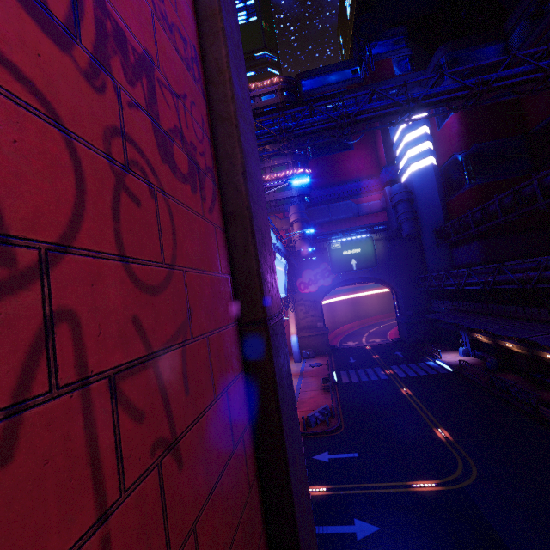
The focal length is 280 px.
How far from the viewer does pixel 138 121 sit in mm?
1667

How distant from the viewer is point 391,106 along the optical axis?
21.8m

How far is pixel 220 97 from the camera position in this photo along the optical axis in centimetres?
313

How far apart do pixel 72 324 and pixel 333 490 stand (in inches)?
728

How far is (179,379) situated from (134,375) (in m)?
0.41

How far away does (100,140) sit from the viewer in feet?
4.30

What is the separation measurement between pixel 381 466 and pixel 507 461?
6.62 m

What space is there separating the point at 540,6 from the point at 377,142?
87.0 feet

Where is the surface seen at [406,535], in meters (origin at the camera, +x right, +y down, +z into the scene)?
(5.59, 11.06, 11.66)

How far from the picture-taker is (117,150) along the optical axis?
1.42 metres

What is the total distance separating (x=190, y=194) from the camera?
225 cm

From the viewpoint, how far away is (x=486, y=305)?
1132 inches

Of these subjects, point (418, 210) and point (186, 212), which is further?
point (418, 210)

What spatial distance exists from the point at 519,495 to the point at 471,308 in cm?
2288

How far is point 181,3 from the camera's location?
9.20ft

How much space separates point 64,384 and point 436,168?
51.4 metres

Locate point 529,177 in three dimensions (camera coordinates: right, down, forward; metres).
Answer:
(31.79, -12.17, 34.31)

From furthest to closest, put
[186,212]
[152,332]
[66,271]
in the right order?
[186,212] > [152,332] > [66,271]

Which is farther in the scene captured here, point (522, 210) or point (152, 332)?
point (522, 210)

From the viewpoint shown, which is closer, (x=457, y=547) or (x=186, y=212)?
(x=186, y=212)

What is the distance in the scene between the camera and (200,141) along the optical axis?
2.70 m

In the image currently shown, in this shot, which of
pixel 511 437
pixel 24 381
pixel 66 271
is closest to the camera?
pixel 24 381

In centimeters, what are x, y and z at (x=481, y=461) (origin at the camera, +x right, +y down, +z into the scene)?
(1157, 1047, 1540)
